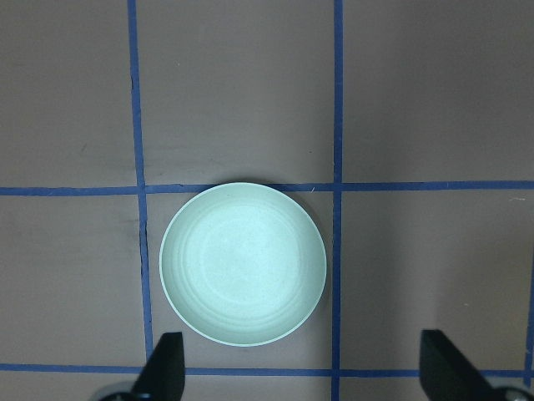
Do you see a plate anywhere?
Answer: Yes
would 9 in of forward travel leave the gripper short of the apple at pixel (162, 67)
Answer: I'd need a view that shows the apple, and this one doesn't.
